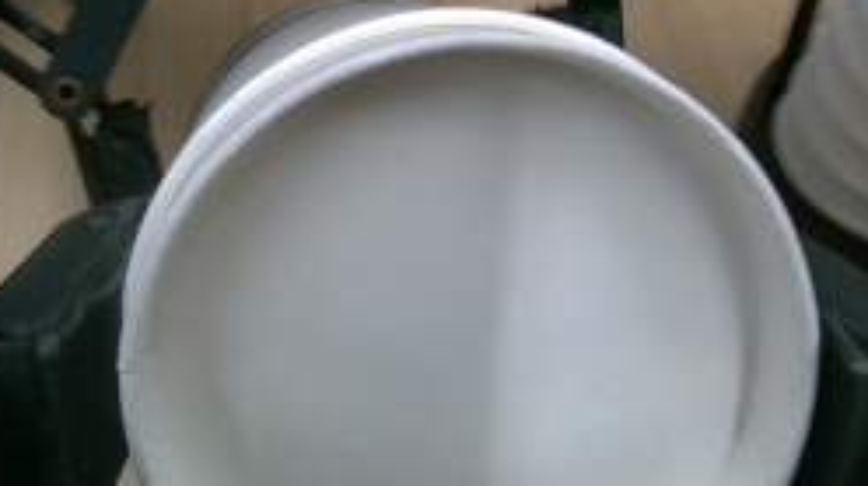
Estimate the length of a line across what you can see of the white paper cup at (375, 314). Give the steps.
Real size ≈ 6.4 cm
Endpoints: (128, 311), (814, 321)
Apparent size = √((814 − 128)² + (321 − 311)²) = 686 px
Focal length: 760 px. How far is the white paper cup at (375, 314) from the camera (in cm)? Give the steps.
Distance from the camera = focal length × real size ÷ apparent size = 760 × 6.4 ÷ 686 = 7.1 cm
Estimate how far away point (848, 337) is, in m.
0.07
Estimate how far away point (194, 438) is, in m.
0.07
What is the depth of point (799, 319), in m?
0.07
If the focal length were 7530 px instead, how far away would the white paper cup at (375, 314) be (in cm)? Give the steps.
Distance from the camera = focal length × real size ÷ apparent size = 7530 × 6.4 ÷ 686 = 70.3 cm
